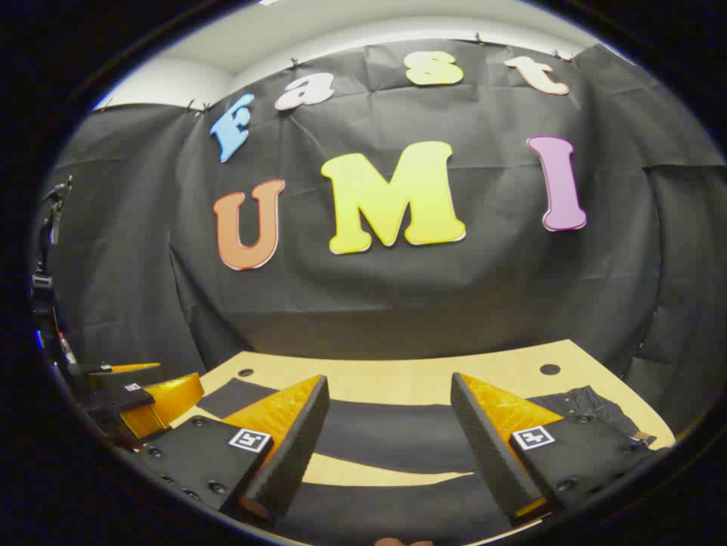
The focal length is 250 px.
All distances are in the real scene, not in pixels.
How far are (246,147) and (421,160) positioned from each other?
620 mm

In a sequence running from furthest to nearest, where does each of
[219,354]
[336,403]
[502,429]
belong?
[219,354] > [336,403] > [502,429]

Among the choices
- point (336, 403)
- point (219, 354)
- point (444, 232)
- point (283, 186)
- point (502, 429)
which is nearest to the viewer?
point (502, 429)

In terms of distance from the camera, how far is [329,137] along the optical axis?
631 mm

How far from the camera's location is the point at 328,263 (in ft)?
2.15

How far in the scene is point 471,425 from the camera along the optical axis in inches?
3.54

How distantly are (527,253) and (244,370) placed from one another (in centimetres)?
93.5

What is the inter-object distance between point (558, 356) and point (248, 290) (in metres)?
0.97

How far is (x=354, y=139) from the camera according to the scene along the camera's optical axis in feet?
2.02

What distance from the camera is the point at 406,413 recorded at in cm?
41.3

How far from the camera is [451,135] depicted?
551 millimetres

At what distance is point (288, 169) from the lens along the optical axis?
669 millimetres

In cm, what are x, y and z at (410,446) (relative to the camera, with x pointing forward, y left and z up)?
(31.5, -7.1, -33.9)

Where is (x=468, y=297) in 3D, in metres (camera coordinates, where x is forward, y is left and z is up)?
(0.582, -0.269, -0.072)

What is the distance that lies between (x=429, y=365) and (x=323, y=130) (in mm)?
852

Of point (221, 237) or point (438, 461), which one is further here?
point (221, 237)

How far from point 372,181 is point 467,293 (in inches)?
16.37

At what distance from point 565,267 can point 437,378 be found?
0.51m

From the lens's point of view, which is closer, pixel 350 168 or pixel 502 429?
pixel 502 429

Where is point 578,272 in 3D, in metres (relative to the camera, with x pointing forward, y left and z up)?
(0.514, -0.635, 0.007)

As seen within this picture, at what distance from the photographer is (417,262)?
0.60 meters

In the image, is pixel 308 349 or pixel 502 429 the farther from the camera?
pixel 308 349

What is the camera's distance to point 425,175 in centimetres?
56.9
